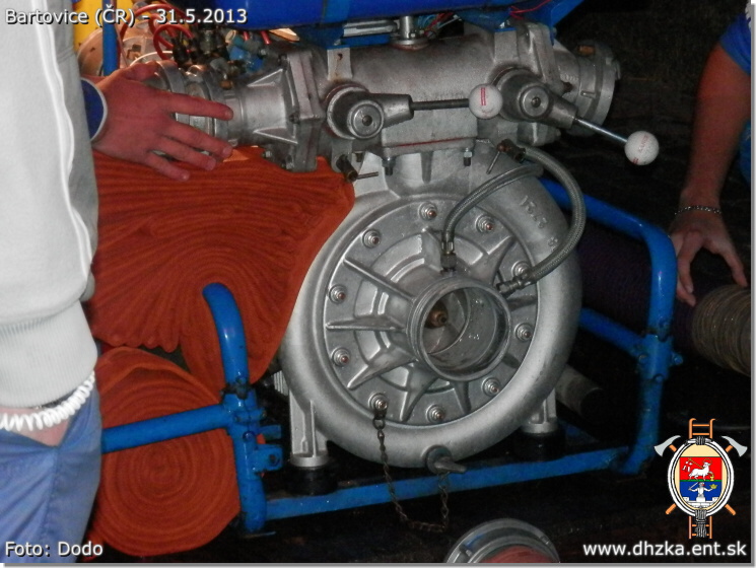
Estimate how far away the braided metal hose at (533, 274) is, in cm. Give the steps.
Endpoints: (534, 147), (444, 271)
True size ~ 19.7 cm
Size in the image = sqrt((534 - 444)**2 + (271 - 147)**2) = 153 px
Focal length ~ 3690 px
Depth = focal length * true size / size in the image = 3690 * 19.7 / 153 = 475.1 cm
